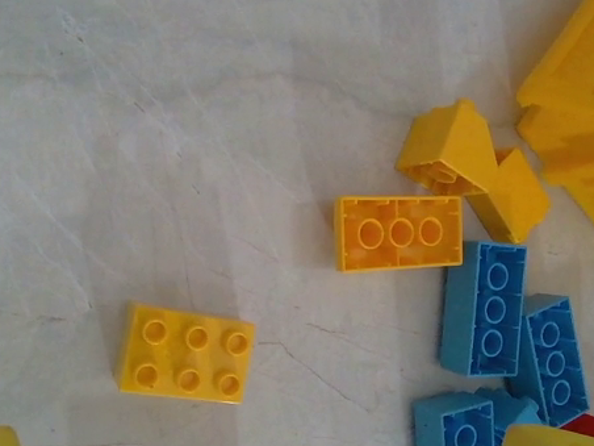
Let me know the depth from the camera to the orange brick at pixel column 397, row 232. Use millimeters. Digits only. 233
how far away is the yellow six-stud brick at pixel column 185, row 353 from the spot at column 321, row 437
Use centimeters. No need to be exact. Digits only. 8
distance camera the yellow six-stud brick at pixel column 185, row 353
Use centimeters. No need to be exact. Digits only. 19
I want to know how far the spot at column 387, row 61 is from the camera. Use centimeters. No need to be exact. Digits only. 26
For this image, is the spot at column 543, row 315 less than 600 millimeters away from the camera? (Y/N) Y
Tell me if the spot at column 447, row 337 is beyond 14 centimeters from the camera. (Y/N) Y
